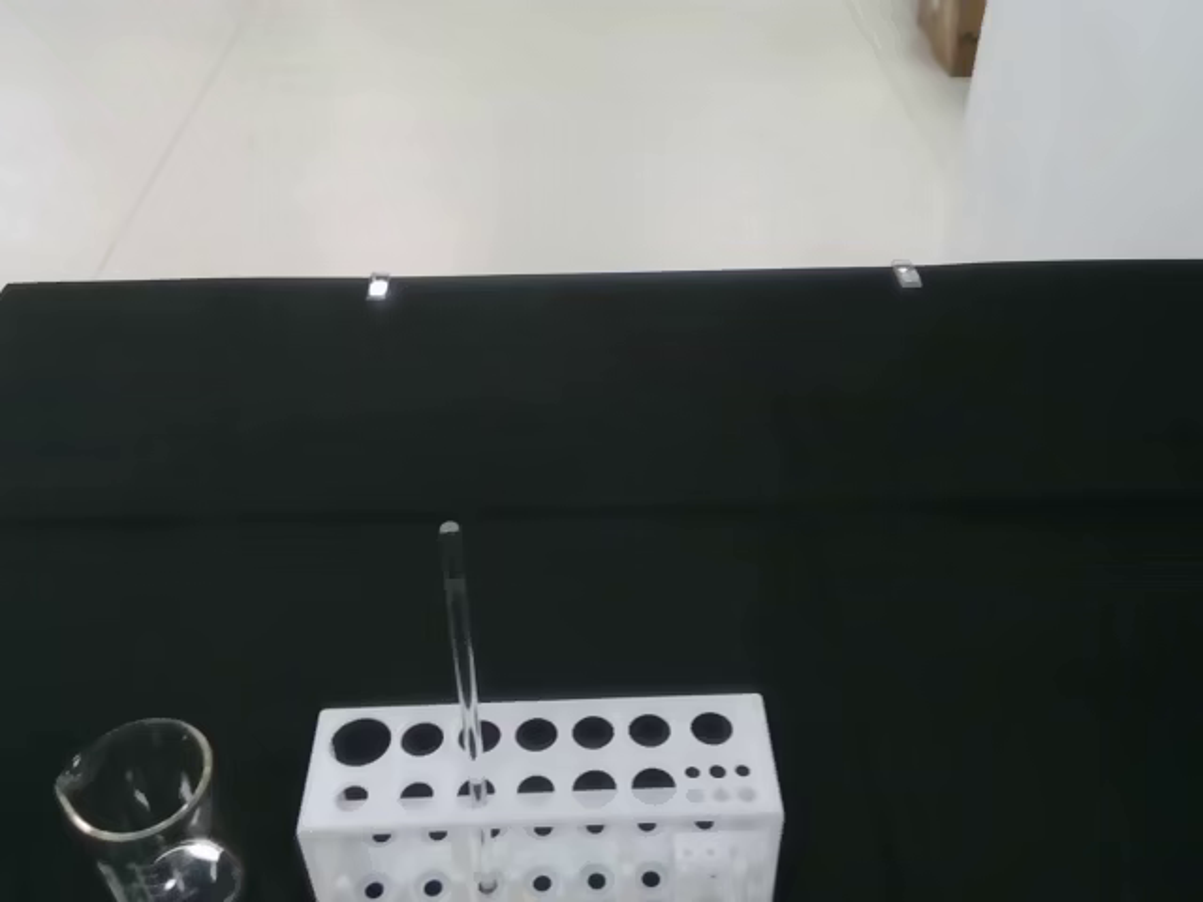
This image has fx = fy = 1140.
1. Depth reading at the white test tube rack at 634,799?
54.7 cm
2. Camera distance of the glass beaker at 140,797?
58.1 cm
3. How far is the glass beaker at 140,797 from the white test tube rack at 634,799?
25.0 cm
